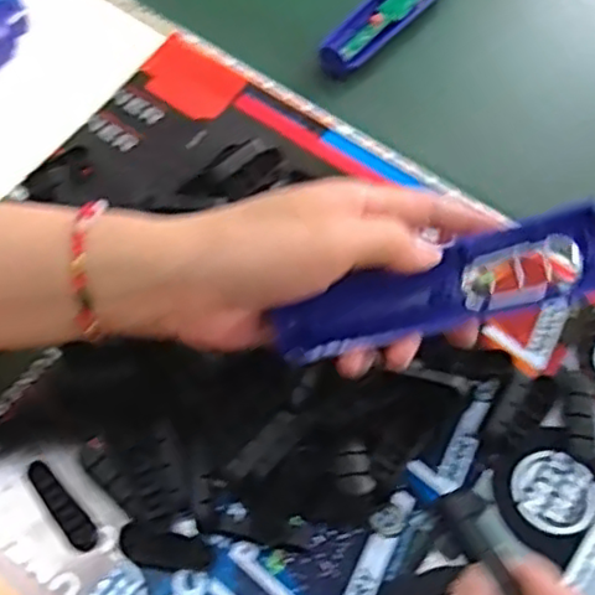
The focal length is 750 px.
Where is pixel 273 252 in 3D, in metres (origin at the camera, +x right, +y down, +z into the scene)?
(-0.010, -0.018, 0.289)

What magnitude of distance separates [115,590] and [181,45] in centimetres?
35.2

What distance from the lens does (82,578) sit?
1.181 ft

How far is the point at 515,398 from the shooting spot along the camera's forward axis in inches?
16.51

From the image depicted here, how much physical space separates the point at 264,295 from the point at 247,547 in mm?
147

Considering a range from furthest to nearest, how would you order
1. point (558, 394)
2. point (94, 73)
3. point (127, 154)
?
1. point (94, 73)
2. point (127, 154)
3. point (558, 394)

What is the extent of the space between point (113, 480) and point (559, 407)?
24.9 centimetres

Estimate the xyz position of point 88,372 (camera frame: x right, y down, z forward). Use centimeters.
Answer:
(-11.2, 4.0, 39.8)

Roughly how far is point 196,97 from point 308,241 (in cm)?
25.2

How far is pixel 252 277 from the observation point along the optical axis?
0.292 metres

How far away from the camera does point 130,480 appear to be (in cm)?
37.3

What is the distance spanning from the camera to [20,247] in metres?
0.297

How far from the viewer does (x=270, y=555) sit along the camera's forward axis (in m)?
0.376

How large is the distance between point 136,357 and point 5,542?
0.108m

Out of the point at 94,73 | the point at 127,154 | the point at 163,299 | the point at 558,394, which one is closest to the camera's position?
the point at 163,299

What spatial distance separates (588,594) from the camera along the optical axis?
0.389 metres

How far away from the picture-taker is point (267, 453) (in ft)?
1.200

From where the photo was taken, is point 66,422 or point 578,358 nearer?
point 66,422

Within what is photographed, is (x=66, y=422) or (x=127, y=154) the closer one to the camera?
(x=66, y=422)

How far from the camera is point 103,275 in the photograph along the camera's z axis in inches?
11.54

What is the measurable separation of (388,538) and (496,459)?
7.6 centimetres

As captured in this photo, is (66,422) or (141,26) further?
(141,26)

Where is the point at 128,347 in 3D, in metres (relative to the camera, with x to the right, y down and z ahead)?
(-0.091, 0.027, 0.399)
